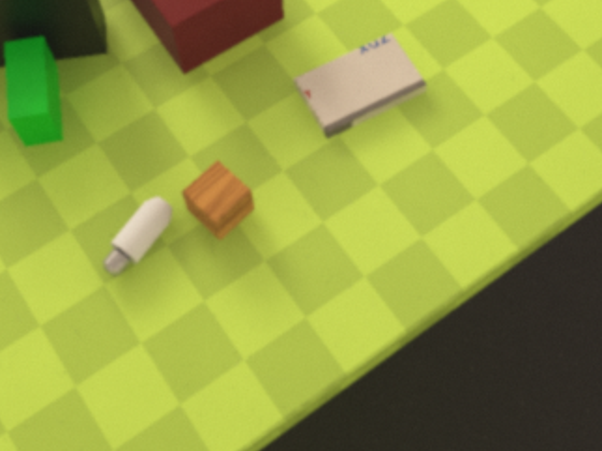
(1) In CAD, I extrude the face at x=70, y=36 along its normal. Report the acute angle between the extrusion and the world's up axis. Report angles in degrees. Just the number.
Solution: 90
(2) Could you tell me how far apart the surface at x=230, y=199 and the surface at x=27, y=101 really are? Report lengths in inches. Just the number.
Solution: 6
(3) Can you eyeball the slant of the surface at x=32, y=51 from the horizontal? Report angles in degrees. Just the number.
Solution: 1
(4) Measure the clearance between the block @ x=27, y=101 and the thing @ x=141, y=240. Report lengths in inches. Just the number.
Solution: 3
